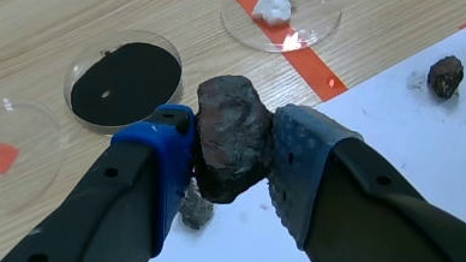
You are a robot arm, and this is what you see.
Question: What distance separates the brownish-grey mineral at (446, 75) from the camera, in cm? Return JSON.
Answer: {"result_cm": 28.8}

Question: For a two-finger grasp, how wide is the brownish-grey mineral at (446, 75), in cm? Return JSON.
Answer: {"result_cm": 2.3}

